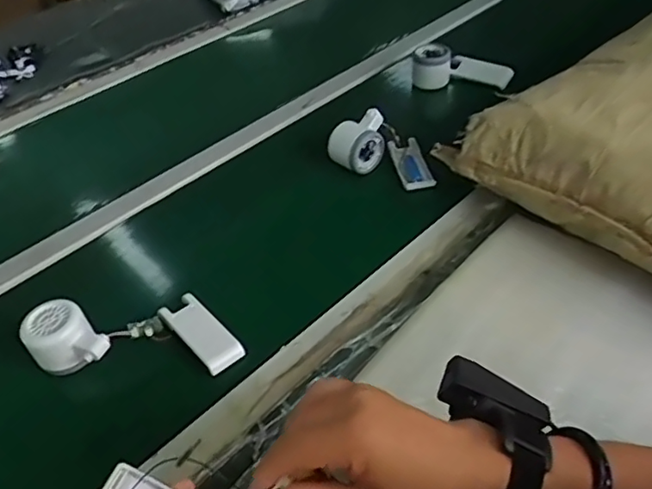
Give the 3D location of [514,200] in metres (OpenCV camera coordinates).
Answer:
(0.211, -0.050, 0.640)

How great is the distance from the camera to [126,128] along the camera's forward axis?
130.6cm

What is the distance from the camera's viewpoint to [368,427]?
1.019 feet

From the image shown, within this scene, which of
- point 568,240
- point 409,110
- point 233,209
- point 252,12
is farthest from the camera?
point 252,12

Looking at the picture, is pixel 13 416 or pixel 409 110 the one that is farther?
pixel 409 110

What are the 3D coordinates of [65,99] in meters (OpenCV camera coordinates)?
(-0.458, -0.255, 0.987)

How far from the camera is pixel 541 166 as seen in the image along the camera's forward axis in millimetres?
592

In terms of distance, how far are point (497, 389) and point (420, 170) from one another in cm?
39.7

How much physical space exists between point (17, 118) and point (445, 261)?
0.757 m

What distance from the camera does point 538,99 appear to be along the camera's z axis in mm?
618

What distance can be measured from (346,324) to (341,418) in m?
0.251

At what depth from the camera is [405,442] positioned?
0.314m

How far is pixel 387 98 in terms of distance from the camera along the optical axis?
91.2cm

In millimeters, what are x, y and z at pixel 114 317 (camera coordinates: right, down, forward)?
(-427, 147, 1141)

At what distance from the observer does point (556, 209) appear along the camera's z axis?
0.595m

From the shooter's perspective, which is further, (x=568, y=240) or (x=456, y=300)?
(x=568, y=240)

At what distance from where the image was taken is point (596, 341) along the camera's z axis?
1.784 feet

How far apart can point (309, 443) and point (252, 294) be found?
0.782 metres

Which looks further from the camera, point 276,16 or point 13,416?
point 276,16

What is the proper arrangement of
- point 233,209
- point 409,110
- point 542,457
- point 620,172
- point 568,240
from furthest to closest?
point 233,209
point 409,110
point 568,240
point 620,172
point 542,457

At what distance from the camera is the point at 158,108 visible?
1321 millimetres

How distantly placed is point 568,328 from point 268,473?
358mm

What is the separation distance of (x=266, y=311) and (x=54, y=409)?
570 millimetres
